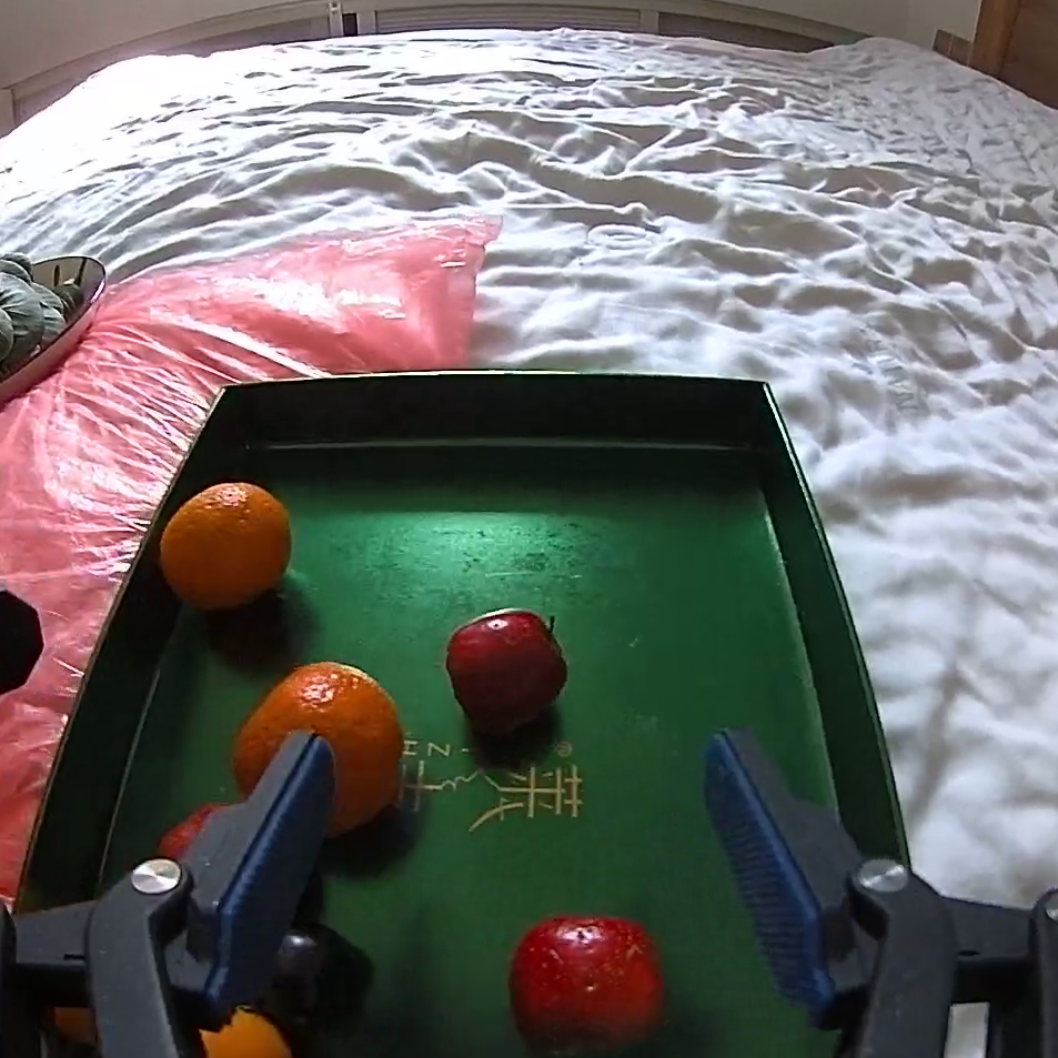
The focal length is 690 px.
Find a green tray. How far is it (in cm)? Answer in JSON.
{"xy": [641, 511], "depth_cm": 24.4}
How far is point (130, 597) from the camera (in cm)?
18.8
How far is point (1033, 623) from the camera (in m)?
0.198
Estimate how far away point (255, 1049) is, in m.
0.108
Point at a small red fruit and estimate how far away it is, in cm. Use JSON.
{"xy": [585, 981], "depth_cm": 11.9}
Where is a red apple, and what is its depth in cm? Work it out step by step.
Pixel: (505, 661)
Opposite edges: (480, 616), (530, 719)
Apparent size = √((530 - 480)² + (719 - 616)²) = 114 px
Physical size ≈ 3.1 cm
Depth = focal length · physical size / apparent size = 690 · 3.1 / 114 = 18.8 cm
